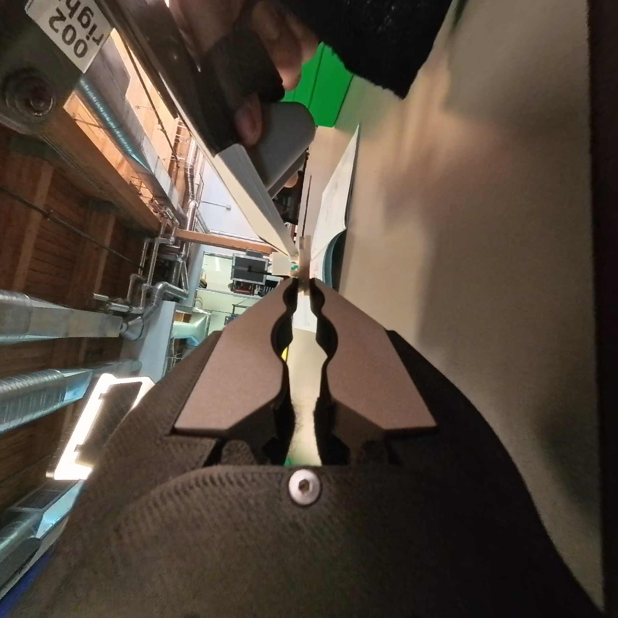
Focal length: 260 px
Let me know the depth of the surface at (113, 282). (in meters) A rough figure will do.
4.32 meters

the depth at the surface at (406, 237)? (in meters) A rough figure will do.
0.17 meters

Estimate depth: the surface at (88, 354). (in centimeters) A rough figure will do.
388 centimeters

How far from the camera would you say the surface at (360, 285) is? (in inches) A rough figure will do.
9 inches

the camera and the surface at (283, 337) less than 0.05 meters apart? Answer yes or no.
No

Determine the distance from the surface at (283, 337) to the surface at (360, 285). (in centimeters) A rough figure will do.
14 centimeters

